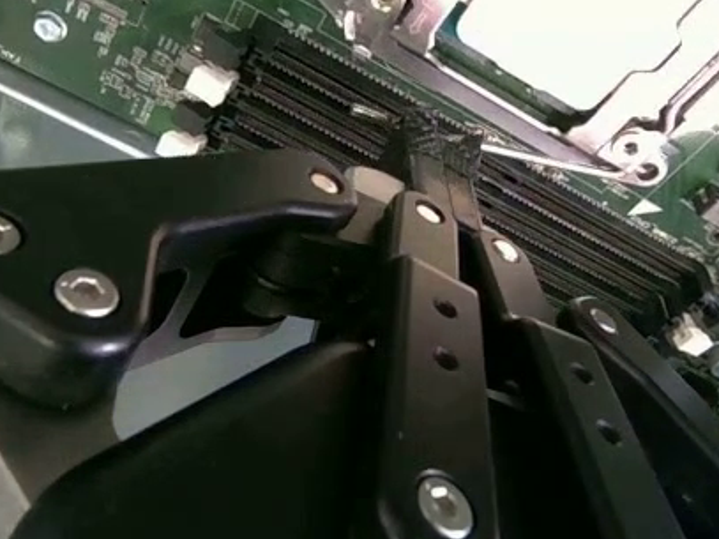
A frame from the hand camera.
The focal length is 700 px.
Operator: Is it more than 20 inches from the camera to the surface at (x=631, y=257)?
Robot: Nope
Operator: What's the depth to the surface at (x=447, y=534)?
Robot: 2.5 inches
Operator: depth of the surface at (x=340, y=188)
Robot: 4.6 inches
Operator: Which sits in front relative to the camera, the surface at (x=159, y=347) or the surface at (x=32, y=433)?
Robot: The surface at (x=32, y=433)
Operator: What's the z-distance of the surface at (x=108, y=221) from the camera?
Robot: 3.3 inches
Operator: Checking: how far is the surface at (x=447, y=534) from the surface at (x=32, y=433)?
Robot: 1.6 inches
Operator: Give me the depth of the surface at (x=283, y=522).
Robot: 2.5 inches
